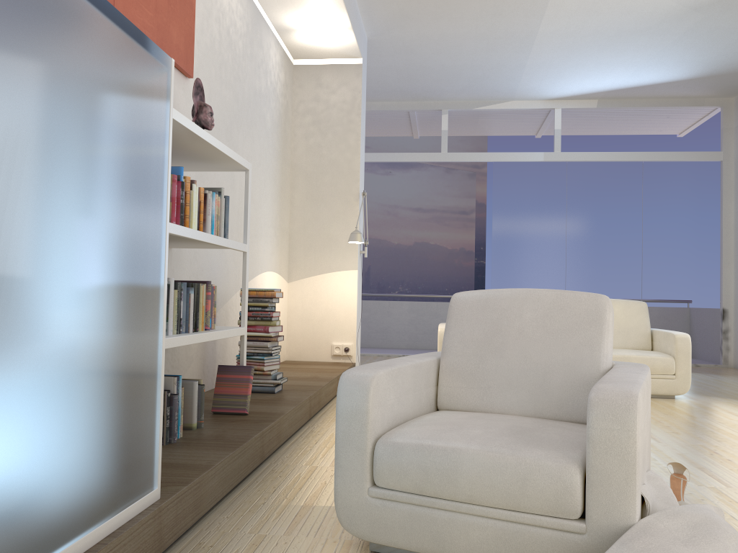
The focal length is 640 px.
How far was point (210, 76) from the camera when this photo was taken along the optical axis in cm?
424

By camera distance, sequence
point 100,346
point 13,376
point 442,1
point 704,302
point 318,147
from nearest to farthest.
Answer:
point 13,376 < point 100,346 < point 442,1 < point 318,147 < point 704,302

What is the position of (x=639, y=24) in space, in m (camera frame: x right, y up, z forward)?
(2.69, 2.50, 6.34)

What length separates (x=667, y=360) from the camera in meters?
5.49

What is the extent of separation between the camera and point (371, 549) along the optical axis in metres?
2.03

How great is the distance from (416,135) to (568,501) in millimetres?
9132

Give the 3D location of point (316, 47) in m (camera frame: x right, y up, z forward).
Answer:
(-0.52, 2.23, 6.23)

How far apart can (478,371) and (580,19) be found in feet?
16.6

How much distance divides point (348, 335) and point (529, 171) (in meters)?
3.98

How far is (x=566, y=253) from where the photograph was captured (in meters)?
8.71

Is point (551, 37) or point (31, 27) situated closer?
point (31, 27)

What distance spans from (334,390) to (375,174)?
31.8ft

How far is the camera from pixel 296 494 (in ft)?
8.56

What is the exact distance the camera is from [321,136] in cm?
648

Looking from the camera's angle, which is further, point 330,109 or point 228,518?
point 330,109

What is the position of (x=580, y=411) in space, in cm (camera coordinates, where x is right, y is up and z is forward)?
(75, -48, 226)

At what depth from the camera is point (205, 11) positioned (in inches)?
162

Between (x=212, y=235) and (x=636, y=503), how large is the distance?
2.14m

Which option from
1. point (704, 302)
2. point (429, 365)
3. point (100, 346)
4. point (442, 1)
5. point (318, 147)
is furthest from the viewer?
point (704, 302)

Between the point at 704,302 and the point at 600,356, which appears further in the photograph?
the point at 704,302

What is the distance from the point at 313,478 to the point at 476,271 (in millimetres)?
13981

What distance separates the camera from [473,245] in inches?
624

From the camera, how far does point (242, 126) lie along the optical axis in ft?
16.1
